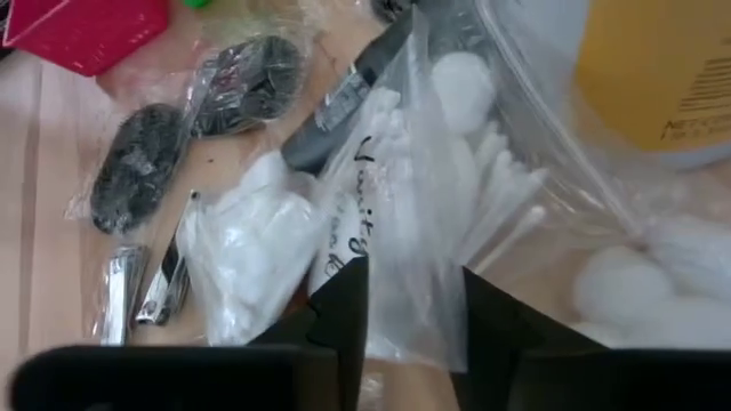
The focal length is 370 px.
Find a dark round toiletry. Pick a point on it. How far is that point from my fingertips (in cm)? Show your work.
Where the fingertips would meet: pixel (402, 270), depth ≈ 10.9 cm
Dark round toiletry: pixel (149, 144), depth ≈ 25.0 cm
Forward = object depth − fingertip depth = 25.0 − 10.9 = 14.1 cm
Right of the fingertips ≈ -15.9 cm
Down from the fingertips ≈ -6.1 cm
Straight-line distance = √(forward² + right² + down²) = √(14.1² + (-15.9)² + (-6.1)²) = 22.1 cm
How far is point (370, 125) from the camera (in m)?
0.124
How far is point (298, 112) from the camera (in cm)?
22.2
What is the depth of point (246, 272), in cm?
14.7
